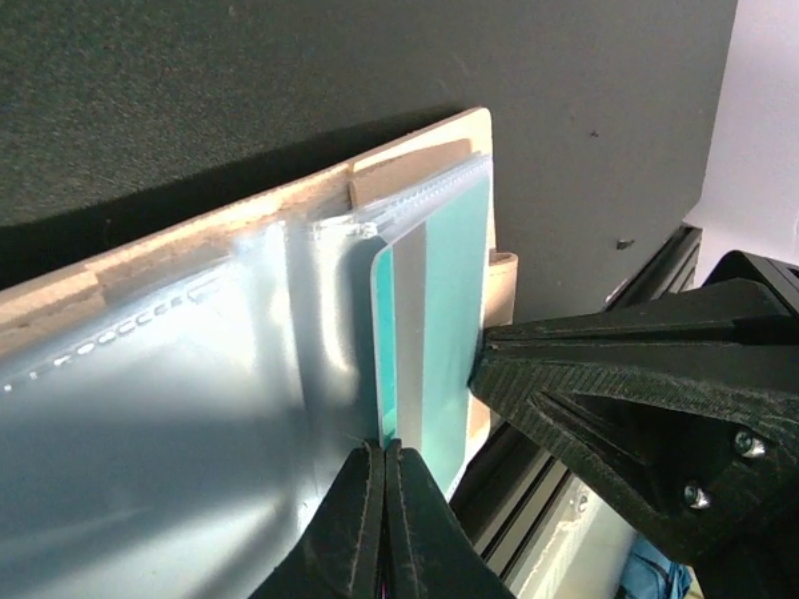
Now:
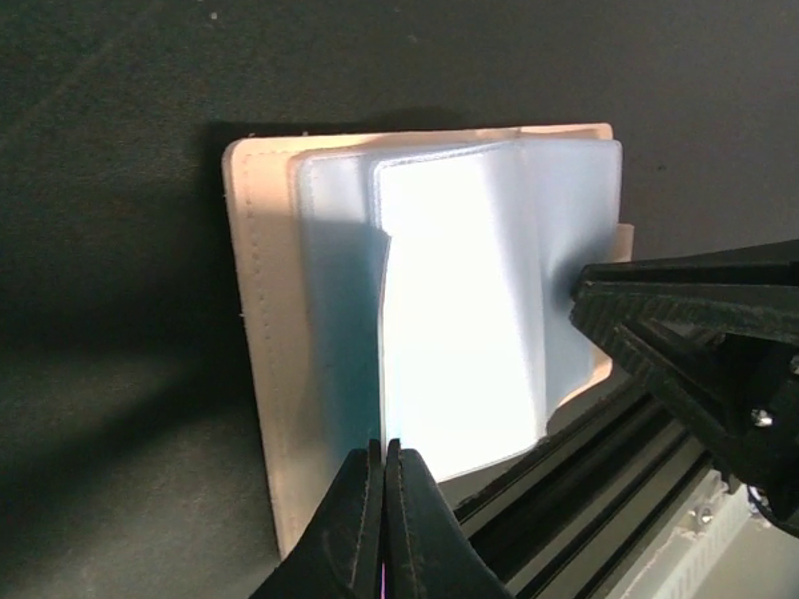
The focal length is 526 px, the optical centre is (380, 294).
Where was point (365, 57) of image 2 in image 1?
out of view
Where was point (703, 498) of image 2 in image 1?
[581, 486]
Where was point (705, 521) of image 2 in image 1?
[581, 508]
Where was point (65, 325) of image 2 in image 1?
out of view
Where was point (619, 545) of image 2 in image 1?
[511, 554]
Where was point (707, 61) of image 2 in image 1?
[641, 19]
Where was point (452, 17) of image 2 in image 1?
out of view
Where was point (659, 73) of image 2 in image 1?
[604, 19]
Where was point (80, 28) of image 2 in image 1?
out of view
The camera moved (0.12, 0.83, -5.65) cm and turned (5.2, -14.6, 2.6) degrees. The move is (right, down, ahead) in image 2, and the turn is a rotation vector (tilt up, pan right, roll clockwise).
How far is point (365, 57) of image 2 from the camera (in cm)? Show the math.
In image 1: out of view, so can't triangulate
Estimated depth ~ 13.1 cm
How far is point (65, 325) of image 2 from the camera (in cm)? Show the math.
In image 1: out of view, so can't triangulate
Estimated depth ~ 9.5 cm
